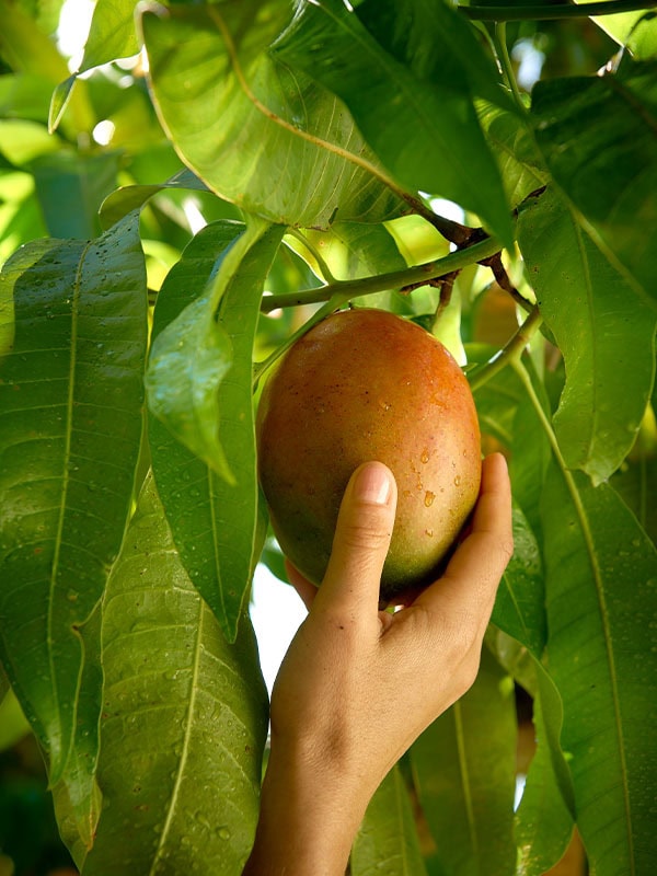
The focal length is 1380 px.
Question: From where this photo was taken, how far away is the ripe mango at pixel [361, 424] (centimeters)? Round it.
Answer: Looks like 55 cm.

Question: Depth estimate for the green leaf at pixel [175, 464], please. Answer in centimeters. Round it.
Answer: That's 51 cm.

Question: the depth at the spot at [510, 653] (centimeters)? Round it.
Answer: The spot at [510, 653] sits about 73 cm away.

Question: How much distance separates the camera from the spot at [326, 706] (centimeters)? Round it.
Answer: The spot at [326, 706] sits about 53 cm away.

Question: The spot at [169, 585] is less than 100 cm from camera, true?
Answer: yes

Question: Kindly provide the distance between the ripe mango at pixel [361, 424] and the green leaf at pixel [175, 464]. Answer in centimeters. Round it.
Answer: That's roughly 8 cm.

